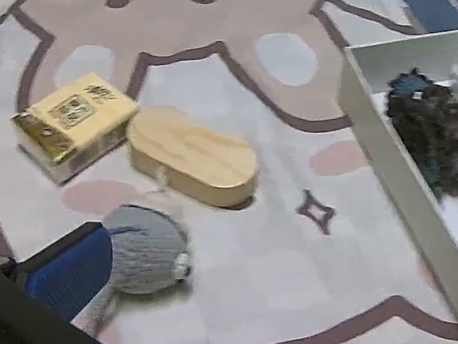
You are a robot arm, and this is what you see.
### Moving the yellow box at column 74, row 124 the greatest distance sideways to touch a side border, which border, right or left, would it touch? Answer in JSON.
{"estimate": "right"}

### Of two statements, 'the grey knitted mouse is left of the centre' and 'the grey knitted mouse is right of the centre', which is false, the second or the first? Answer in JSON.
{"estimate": "the second"}

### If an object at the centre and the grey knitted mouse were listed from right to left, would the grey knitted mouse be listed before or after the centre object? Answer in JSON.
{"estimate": "after"}

